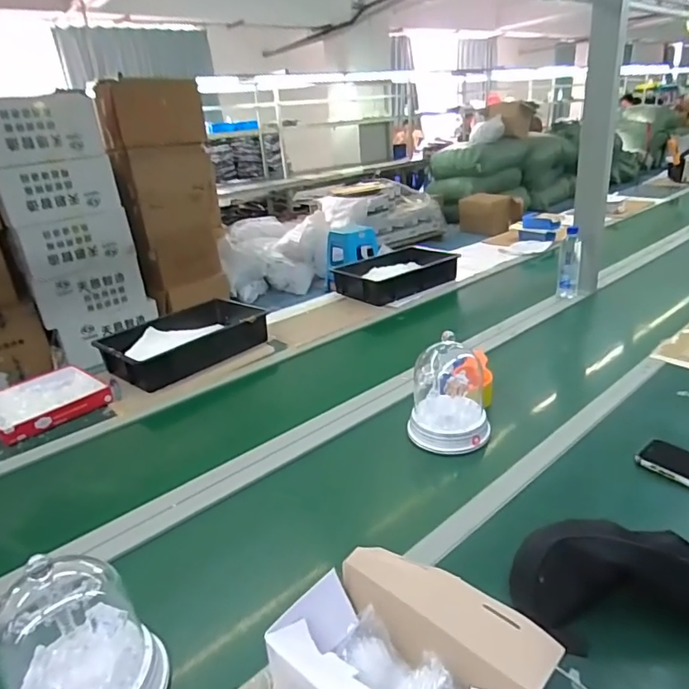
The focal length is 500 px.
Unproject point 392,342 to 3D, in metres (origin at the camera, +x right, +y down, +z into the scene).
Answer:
(0.152, -0.007, 1.605)

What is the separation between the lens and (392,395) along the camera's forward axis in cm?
106.6

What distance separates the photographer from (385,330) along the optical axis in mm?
1579

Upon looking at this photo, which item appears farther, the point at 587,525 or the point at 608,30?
the point at 608,30

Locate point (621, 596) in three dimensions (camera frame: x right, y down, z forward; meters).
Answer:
(0.317, 0.288, 0.575)

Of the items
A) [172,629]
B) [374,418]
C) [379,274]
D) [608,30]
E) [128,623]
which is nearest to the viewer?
[128,623]

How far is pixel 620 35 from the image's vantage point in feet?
4.245

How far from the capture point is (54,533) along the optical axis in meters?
0.991

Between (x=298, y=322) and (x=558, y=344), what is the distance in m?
0.821

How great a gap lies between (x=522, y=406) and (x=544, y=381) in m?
0.119

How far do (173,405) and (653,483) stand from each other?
1.037 metres

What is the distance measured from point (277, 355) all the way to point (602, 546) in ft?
3.355

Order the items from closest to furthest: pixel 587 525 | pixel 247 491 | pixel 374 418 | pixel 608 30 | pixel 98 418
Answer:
1. pixel 587 525
2. pixel 247 491
3. pixel 374 418
4. pixel 98 418
5. pixel 608 30

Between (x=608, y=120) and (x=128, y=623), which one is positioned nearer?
(x=128, y=623)

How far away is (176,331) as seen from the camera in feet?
5.065

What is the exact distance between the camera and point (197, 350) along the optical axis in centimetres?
132.0

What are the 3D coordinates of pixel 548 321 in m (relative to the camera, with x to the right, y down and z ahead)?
(0.619, -0.069, 1.522)

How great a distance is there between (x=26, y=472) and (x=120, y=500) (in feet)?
0.730

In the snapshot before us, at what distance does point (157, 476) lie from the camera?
49.31 inches

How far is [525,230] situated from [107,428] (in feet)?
6.113

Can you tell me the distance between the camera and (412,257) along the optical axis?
201.0cm

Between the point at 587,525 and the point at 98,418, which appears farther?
the point at 98,418

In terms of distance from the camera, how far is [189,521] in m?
0.832
